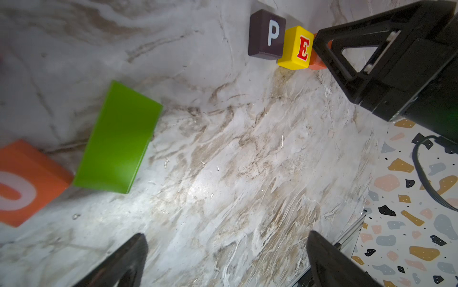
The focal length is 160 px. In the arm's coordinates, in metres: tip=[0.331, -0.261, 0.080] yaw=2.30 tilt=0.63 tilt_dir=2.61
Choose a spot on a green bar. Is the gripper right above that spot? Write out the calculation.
Green bar: pixel (118, 139)
Where the gripper would land: (185, 190)
Offset right in the picture ≈ -0.043 m
Offset up in the picture ≈ 0.054 m
Picture right, in the arm's axes = (cos(yaw), sin(yaw)) = (cos(2.30), sin(2.30)) = (-0.666, 0.746)
Picture up, in the arm's axes = (-sin(yaw), cos(yaw)) = (-0.746, -0.666)
Move = offset right · picture right + offset up · picture up = -0.043 · (-0.666, 0.746) + 0.054 · (-0.746, -0.666) = (-0.012, -0.068) m
New position = tip + move = (0.331, -0.261) + (-0.012, -0.068) = (0.319, -0.329) m
Distance to move = √((-0.012)² + (-0.068)²) = 0.069 m
Lined up (within 0.02 m)? 0.069 ≥ 0.02, so no
